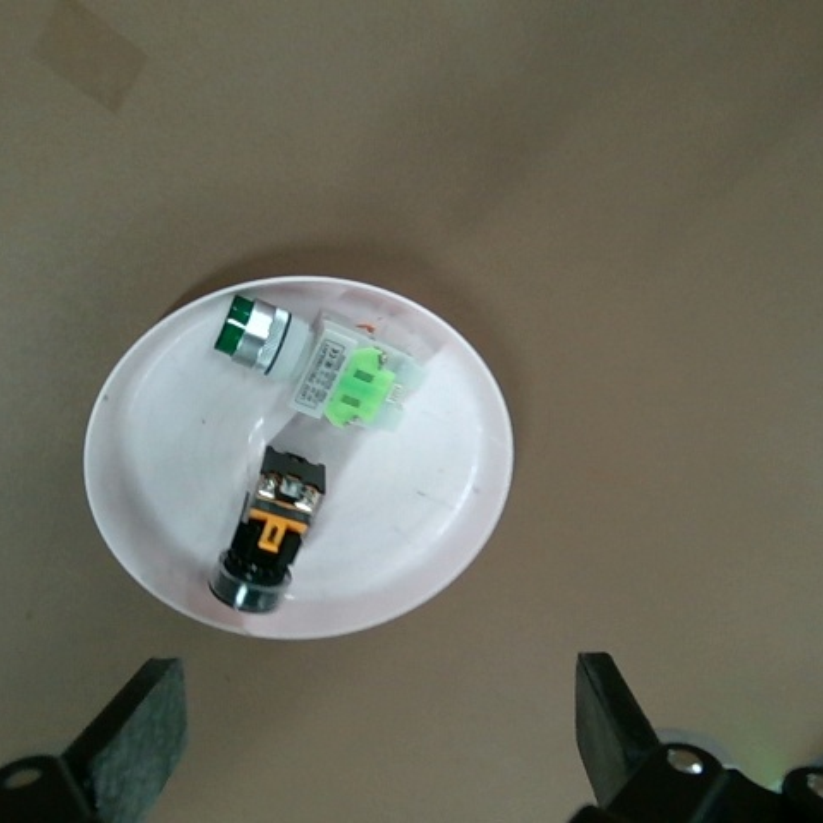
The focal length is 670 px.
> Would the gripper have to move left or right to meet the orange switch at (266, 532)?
left
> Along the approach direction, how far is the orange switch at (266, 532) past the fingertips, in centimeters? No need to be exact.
12 centimeters
